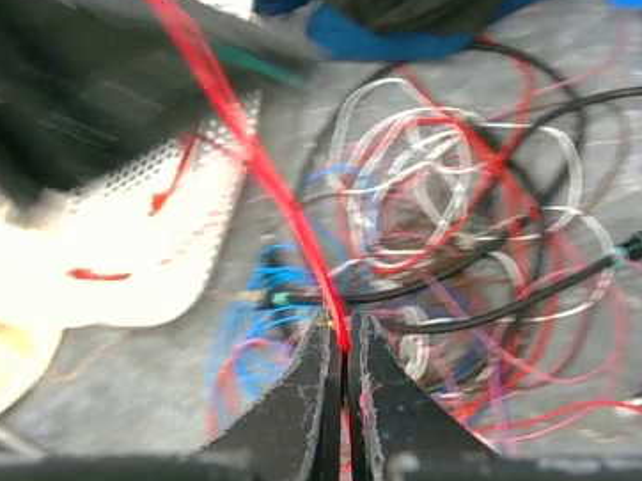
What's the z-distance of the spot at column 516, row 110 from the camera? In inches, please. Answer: 20.2
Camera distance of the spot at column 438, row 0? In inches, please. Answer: 19.3
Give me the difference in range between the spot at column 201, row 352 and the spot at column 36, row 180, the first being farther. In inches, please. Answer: 14.5
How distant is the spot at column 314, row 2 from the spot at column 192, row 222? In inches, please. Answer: 10.7
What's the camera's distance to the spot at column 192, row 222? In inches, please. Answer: 22.3
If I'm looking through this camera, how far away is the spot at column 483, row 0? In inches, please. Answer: 19.9
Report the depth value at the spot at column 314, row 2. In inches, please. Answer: 27.1
